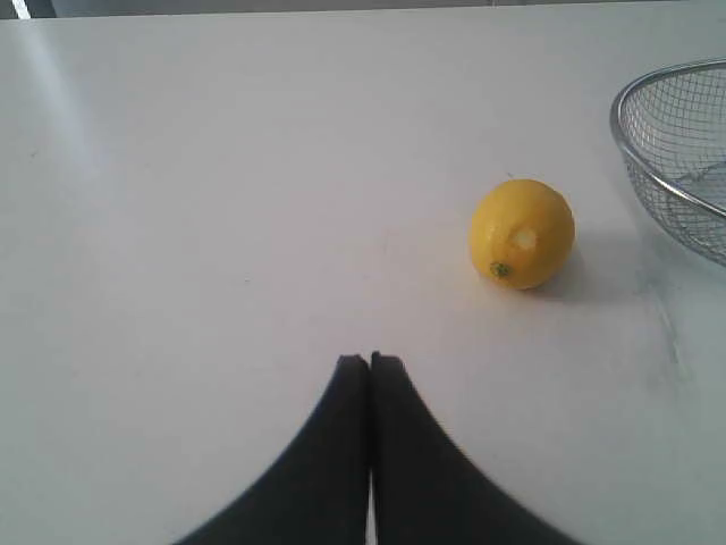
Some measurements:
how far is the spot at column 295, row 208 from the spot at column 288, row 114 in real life They're about 13.5 cm apart.
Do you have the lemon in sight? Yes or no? yes
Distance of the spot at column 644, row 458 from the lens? It's about 24.4 cm away.
